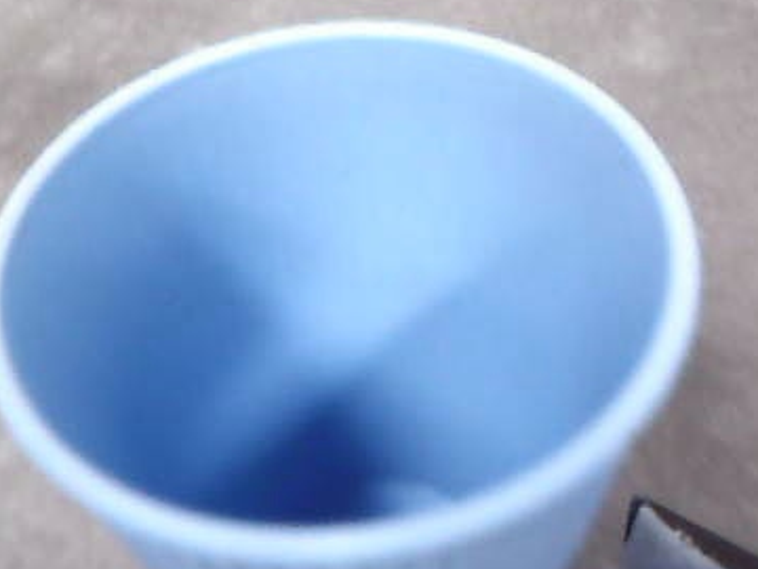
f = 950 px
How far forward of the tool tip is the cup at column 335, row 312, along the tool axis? 4.4cm or so.
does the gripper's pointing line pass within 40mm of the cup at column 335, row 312 yes
